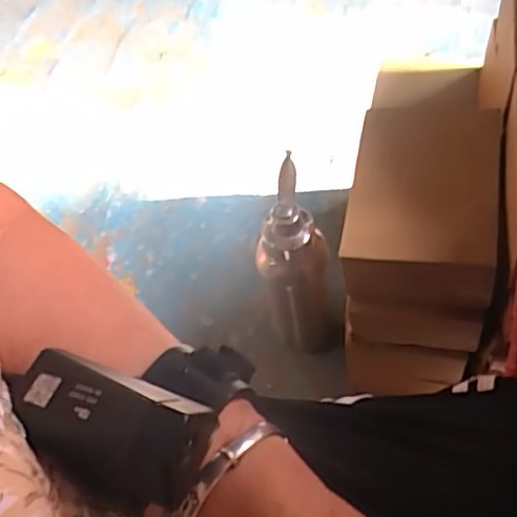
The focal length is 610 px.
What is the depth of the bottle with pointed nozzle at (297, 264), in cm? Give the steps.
Endpoints: (281, 163), (339, 339)
Real size ≈ 22.1 cm
Apparent size = sqrt((339 - 281)^2 + (339 - 163)^2) = 185 px
Distance = focal length * real size / apparent size = 610 * 22.1 / 185 = 72.9 cm
